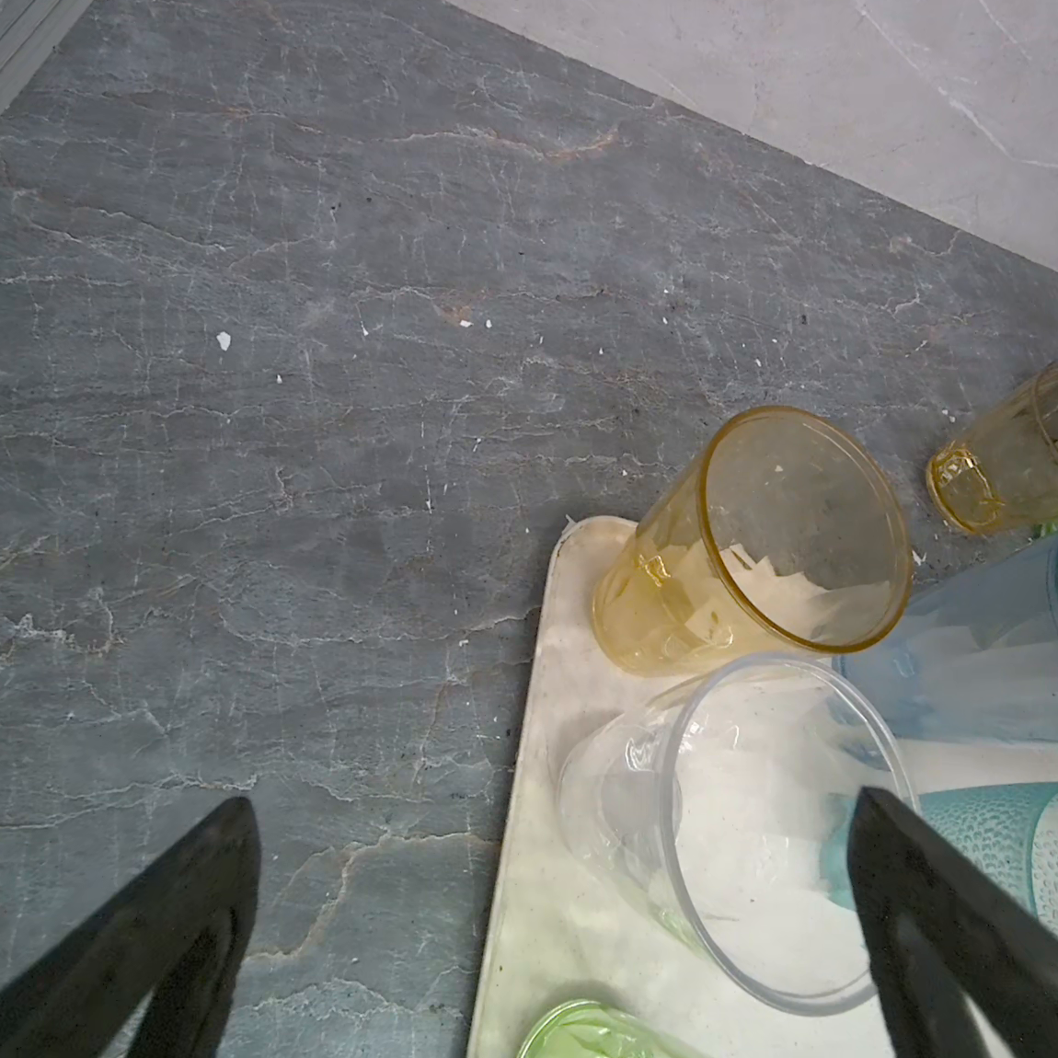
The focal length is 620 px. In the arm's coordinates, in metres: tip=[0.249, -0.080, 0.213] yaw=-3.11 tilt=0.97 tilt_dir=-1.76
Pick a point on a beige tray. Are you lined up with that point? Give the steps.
Beige tray: pixel (569, 943)
Going straight down, the gripper lands at: (417, 829)
Offset right in the image ~ 0.068 m
Offset up in the image ~ -0.041 m
Image right, in the arm's axes = (cos(yaw), sin(yaw)) = (cos(-3.11), sin(-3.11)) = (-1.000, -0.032)
Image up, in the arm's axes = (-sin(yaw), cos(yaw)) = (0.032, -1.000)
Move = offset right * image right + offset up * image up = 0.068 * (-1.000, -0.032) + (-0.041) * (0.032, -1.000) = (-0.069, 0.039) m
New position = tip + move = (0.249, -0.080) + (-0.069, 0.039) = (0.180, -0.041) m
Length of the move = sqrt((-0.069)**2 + 0.039**2) = 0.079 m
Lined up (within 0.02 m)? 0.079 >= 0.02, so no
